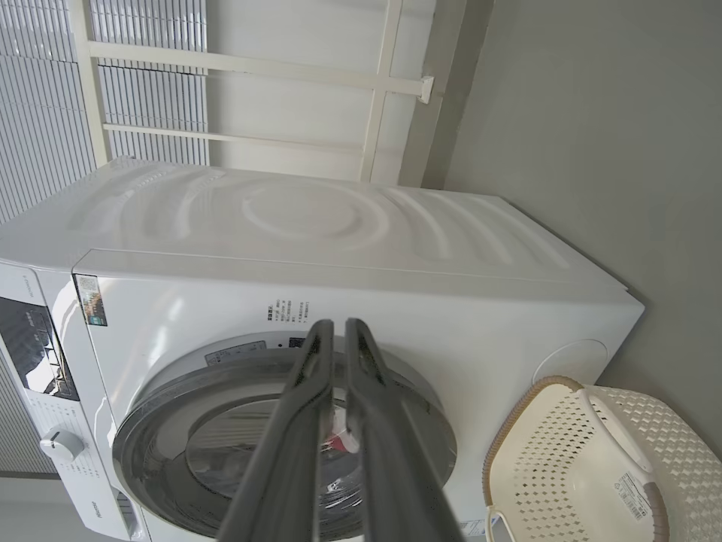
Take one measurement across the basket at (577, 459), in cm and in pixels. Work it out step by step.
Actual size: about 29.3 cm
Endpoints: (486, 459), (718, 459)
Size in pixels = 718 - 486 = 232 px
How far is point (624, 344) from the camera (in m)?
0.53
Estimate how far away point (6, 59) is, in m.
1.09
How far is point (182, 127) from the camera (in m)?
1.25
